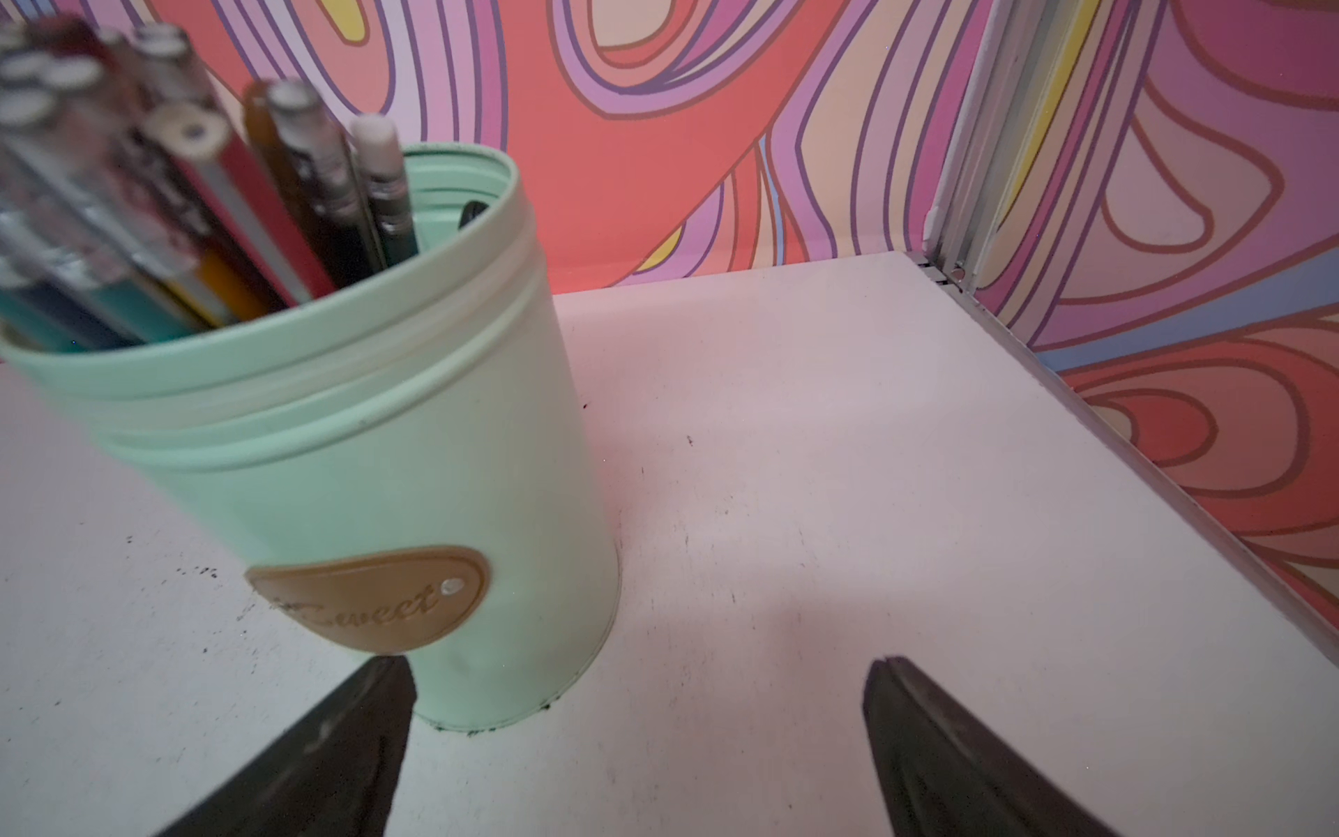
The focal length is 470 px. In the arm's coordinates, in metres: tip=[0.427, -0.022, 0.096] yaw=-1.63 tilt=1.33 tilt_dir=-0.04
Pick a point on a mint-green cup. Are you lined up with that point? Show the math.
Mint-green cup: pixel (369, 423)
Going straight down, the gripper lands at: (669, 806)
Offset right in the image: about -0.049 m
Offset up in the image: about 0.025 m
Image right, in the arm's axes = (cos(yaw), sin(yaw)) = (cos(-1.63), sin(-1.63)) = (-0.059, -0.998)
Image up, in the arm's axes = (-sin(yaw), cos(yaw)) = (0.998, -0.059)
Move = offset right * image right + offset up * image up = -0.049 * (-0.059, -0.998) + 0.025 * (0.998, -0.059) = (0.028, 0.047) m
New position = tip + move = (0.427, -0.022) + (0.028, 0.047) = (0.455, 0.025) m
Distance to move = sqrt(0.028^2 + 0.047^2) = 0.055 m
Lined up (within 0.02 m)? 0.055 >= 0.02, so no
